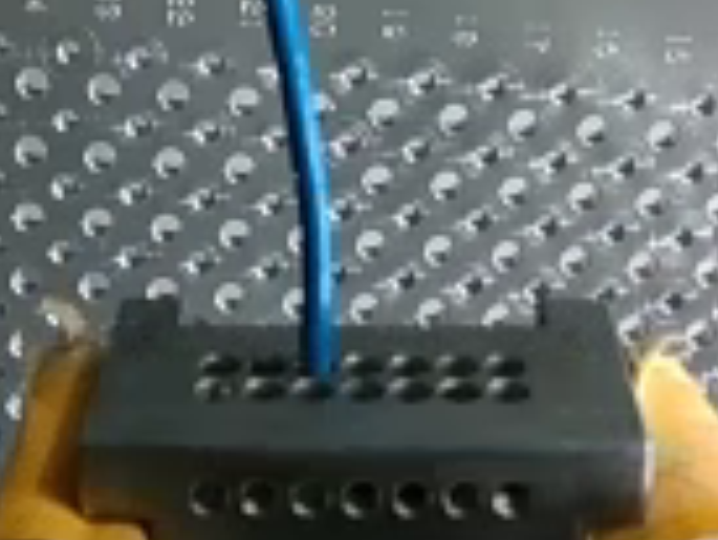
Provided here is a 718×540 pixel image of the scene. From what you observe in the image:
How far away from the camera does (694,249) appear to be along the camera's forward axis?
46.2cm

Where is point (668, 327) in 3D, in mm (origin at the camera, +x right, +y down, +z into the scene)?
(92, 17, 471)

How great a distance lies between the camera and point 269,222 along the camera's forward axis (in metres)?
0.457

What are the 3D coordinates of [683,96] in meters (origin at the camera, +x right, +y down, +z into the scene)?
(0.092, -0.049, 0.446)

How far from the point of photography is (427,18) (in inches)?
17.18

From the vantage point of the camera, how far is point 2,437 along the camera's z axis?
1.574 ft

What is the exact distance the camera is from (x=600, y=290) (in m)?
0.467

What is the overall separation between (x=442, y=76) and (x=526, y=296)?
0.073 meters

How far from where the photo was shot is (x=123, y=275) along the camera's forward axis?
46.2 cm

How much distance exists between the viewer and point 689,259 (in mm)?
463

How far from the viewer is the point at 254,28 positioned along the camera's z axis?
0.437 metres

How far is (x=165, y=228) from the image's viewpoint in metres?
0.458

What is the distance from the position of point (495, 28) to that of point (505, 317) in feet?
0.289

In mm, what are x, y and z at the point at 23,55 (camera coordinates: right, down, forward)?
(-94, -60, 438)
